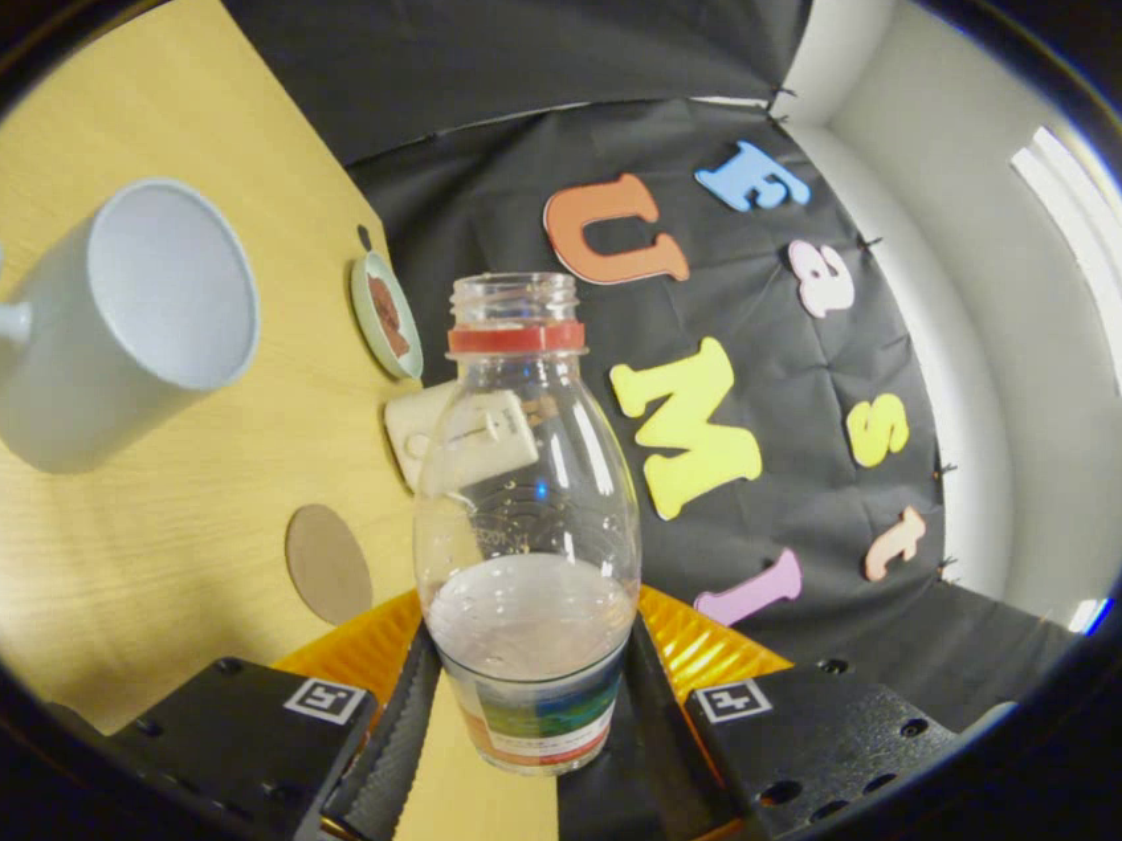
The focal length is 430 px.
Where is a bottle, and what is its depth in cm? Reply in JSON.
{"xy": [526, 527], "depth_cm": 9.2}
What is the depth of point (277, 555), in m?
0.25
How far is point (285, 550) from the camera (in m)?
0.26
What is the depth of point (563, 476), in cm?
9.4
